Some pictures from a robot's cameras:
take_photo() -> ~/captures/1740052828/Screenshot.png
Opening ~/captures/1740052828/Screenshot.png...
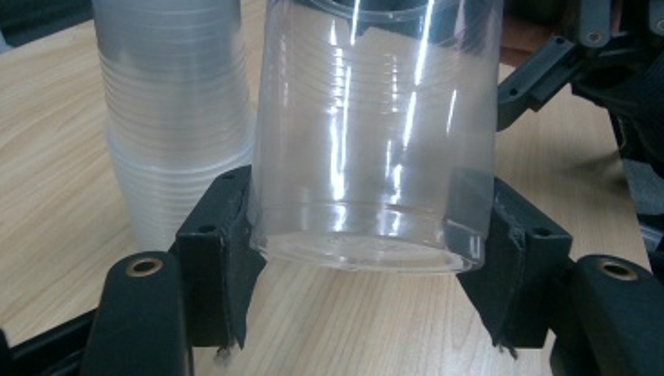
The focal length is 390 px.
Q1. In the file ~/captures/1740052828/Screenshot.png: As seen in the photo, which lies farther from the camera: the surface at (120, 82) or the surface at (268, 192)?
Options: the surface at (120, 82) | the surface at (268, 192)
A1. the surface at (120, 82)

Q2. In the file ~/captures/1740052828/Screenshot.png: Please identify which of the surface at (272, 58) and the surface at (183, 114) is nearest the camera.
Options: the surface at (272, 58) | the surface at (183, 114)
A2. the surface at (272, 58)

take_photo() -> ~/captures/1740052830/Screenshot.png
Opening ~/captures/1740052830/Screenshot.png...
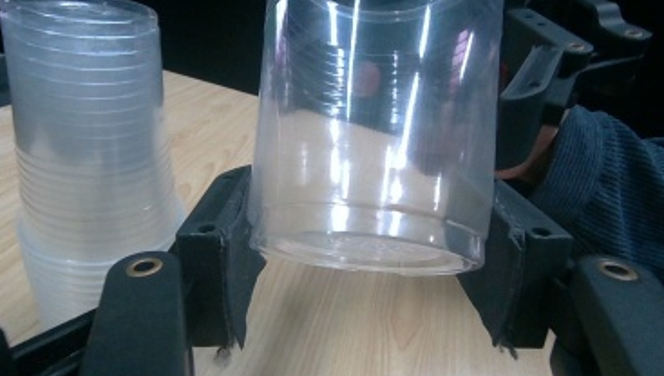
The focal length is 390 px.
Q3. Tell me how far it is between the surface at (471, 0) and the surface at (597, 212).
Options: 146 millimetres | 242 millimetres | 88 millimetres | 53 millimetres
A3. 242 millimetres

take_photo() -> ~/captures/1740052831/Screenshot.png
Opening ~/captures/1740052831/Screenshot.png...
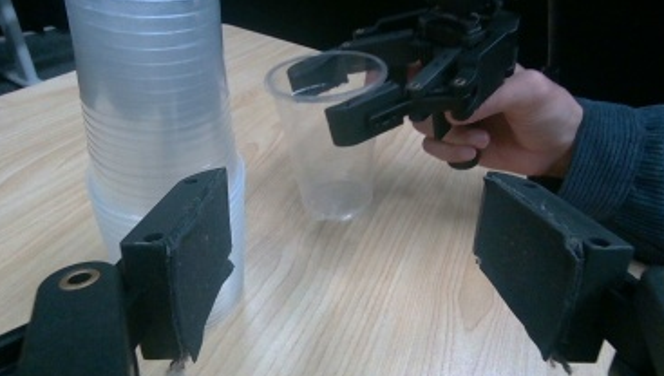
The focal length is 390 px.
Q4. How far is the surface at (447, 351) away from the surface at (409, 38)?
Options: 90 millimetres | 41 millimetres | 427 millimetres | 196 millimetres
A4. 196 millimetres

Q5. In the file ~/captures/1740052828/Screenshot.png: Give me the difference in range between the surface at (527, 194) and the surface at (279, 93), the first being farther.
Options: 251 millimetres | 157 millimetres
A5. 251 millimetres

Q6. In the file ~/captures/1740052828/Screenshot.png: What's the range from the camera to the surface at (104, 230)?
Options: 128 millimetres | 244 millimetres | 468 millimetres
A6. 244 millimetres

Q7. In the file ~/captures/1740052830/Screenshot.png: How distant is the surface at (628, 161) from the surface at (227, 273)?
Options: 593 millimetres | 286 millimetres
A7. 286 millimetres

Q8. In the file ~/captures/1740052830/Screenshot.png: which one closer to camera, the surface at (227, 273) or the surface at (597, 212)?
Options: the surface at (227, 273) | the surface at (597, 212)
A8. the surface at (227, 273)

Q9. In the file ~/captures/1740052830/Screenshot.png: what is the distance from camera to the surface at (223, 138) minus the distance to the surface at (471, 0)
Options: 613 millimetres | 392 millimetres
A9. 392 millimetres

